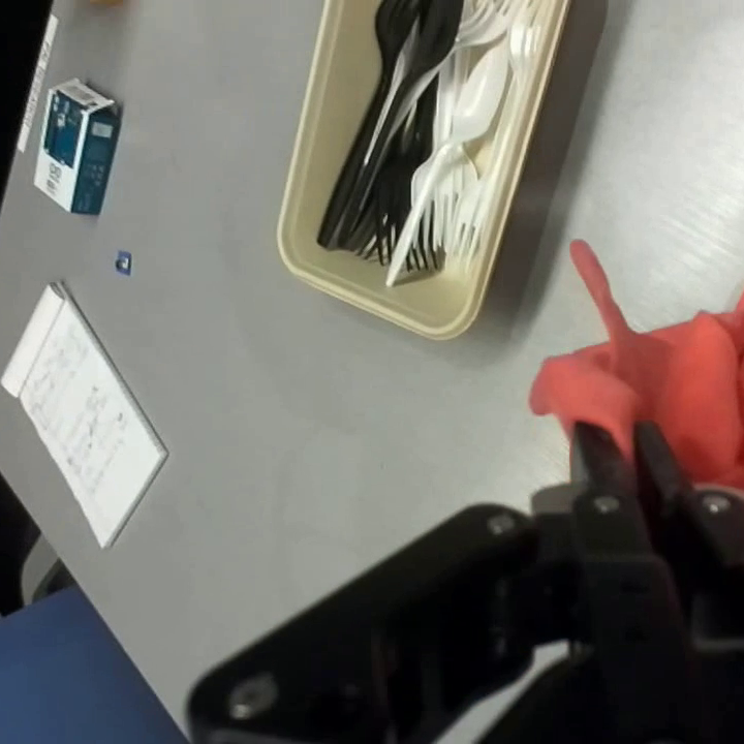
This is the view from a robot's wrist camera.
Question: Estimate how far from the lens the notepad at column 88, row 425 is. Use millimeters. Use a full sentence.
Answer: Measured from the camera, the notepad at column 88, row 425 is 681mm away.

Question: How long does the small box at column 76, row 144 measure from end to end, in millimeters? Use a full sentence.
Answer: From one end to the other, the small box at column 76, row 144 is roughly 103mm.

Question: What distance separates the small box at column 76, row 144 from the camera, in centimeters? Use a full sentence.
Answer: Along the camera's viewing axis, the small box at column 76, row 144 is 61.5cm out.

